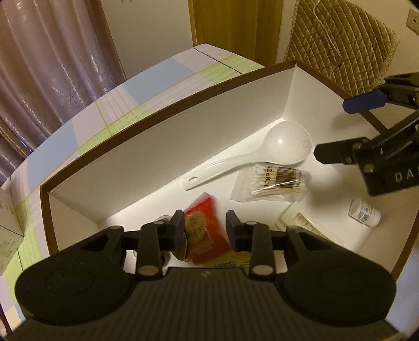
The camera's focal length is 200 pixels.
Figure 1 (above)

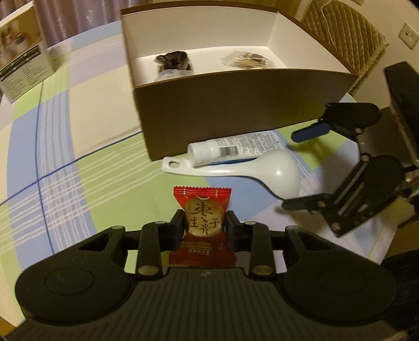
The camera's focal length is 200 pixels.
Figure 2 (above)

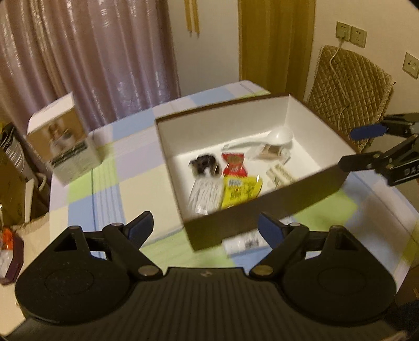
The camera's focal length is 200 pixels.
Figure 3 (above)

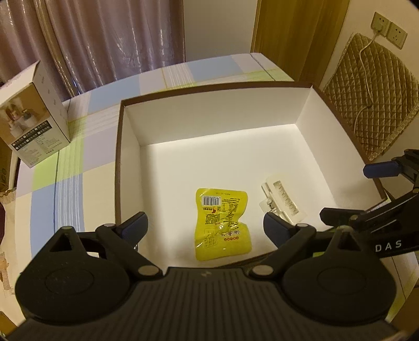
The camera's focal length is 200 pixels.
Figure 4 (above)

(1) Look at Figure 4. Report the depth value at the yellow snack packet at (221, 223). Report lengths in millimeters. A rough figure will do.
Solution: about 275 mm
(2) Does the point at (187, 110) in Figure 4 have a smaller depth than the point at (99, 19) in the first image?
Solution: yes
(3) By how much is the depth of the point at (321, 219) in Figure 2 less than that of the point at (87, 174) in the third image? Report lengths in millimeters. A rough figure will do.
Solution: 223 mm
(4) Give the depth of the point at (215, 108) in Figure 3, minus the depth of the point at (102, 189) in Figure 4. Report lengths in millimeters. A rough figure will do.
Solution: 98 mm
